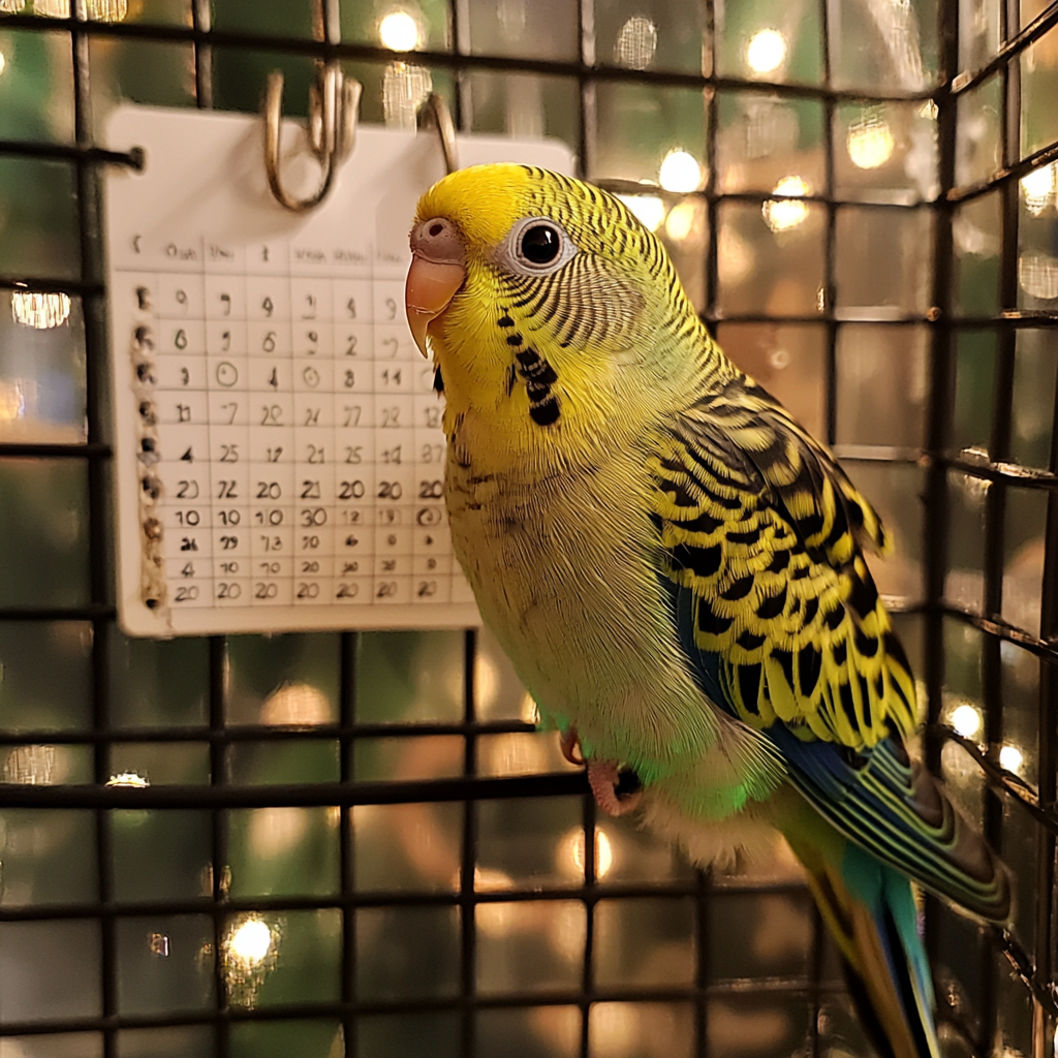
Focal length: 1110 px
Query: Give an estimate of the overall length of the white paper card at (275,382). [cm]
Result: 7.0 cm
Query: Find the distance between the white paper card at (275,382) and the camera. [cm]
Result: 15.3 cm
